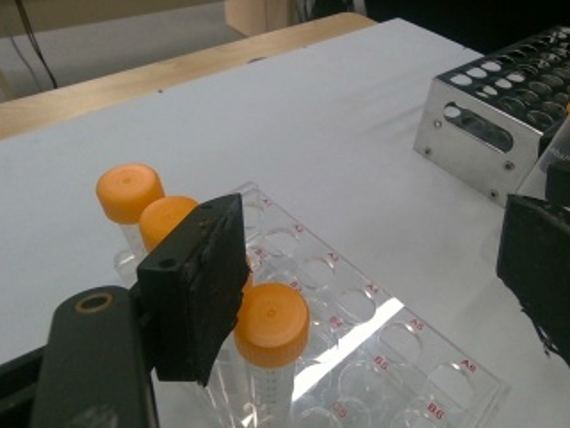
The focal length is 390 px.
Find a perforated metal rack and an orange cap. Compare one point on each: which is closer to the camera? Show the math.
Perforated metal rack: at (494, 113), depth ≈ 29.2 cm
Orange cap: at (271, 332), depth ≈ 10.0 cm
Comparison: 10.0 < 29.2
Answer: orange cap
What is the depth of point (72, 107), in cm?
40.0
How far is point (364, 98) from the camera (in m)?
0.426
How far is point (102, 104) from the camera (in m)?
0.409
